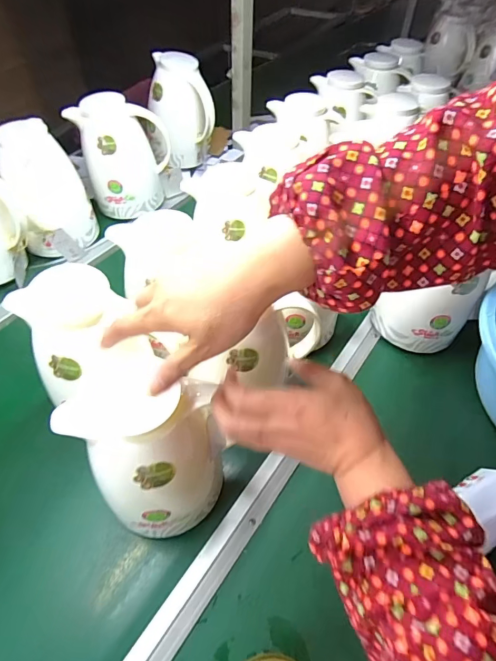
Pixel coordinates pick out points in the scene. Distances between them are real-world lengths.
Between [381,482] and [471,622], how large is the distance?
0.314ft

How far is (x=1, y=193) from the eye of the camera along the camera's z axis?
0.65 metres

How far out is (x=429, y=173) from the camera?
0.25 metres

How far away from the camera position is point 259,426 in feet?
1.07

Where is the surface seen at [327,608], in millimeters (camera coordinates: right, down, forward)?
(87, 304, 422)

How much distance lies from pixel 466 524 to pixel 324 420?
118 millimetres

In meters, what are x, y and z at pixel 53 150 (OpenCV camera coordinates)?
(-0.352, -0.325, 0.733)

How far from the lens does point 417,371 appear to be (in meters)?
0.64

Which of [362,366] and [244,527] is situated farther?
[362,366]

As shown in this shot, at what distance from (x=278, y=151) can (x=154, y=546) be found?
67.0 centimetres

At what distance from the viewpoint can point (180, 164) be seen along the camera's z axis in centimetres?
103.0

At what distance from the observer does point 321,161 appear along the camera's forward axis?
27.4 centimetres

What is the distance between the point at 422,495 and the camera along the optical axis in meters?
0.27

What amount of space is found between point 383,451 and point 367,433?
0.059 feet

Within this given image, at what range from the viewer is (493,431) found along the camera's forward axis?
22.61 inches

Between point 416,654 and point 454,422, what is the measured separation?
0.42m

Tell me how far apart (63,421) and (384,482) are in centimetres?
28.0

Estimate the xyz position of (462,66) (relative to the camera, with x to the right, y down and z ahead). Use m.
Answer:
(0.756, -0.931, 1.437)

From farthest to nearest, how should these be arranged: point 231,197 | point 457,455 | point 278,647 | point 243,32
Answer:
1. point 243,32
2. point 231,197
3. point 457,455
4. point 278,647

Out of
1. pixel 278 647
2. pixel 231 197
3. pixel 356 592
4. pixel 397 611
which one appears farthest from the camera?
pixel 231 197

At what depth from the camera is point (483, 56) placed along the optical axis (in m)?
1.35

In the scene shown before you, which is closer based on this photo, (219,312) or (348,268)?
(348,268)

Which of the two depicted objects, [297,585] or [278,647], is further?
[297,585]
